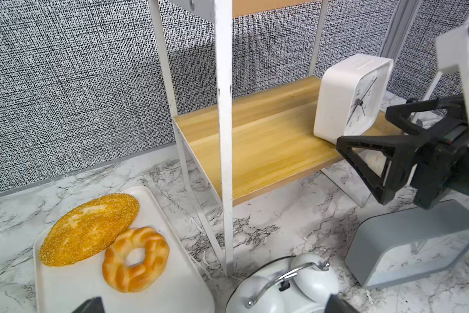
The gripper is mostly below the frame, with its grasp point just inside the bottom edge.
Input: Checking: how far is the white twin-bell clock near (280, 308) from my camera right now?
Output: 213 millimetres
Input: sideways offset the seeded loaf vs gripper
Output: 195 millimetres to the left
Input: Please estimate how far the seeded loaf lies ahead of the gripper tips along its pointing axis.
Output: 236 millimetres
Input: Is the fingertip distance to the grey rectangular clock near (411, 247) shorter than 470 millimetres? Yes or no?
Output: Yes
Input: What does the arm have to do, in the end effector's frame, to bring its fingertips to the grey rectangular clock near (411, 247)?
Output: 237 millimetres to the right; 106 millimetres down; 149 millimetres forward
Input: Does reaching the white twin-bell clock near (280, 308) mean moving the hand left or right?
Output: Right
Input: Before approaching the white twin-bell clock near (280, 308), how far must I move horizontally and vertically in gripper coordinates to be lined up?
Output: 64 millimetres to the right; 108 millimetres down
